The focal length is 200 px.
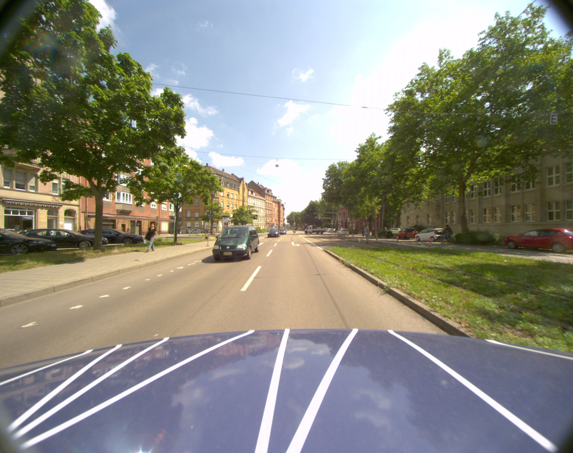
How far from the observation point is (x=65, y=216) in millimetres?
23383

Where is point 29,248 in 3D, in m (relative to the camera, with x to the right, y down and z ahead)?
(-13.12, 0.99, 10.22)

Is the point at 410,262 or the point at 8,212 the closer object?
the point at 410,262

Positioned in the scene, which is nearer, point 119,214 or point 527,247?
point 527,247

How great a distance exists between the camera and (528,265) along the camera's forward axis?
25.2ft

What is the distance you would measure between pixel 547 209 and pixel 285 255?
2846cm

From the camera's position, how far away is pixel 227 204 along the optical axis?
66054 millimetres

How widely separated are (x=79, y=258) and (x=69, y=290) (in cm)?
503

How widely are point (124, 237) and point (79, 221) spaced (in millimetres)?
14957

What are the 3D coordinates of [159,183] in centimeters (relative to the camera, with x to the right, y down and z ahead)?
(-829, -293, 1307)

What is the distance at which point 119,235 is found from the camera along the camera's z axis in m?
16.3

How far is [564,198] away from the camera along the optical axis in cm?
1914

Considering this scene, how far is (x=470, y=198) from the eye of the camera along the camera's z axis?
2912 cm

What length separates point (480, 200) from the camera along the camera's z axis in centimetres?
2742

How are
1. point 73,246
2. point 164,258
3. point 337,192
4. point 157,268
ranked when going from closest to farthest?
point 157,268
point 164,258
point 73,246
point 337,192

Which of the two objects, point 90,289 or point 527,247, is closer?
point 90,289

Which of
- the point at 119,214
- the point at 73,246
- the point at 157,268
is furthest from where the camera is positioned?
the point at 119,214

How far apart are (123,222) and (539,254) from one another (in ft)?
149

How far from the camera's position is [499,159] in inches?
548

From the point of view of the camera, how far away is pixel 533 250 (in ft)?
45.4

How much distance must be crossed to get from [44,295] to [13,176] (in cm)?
2555

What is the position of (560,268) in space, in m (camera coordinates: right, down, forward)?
(9.35, 1.35, 6.90)

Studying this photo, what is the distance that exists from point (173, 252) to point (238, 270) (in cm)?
727
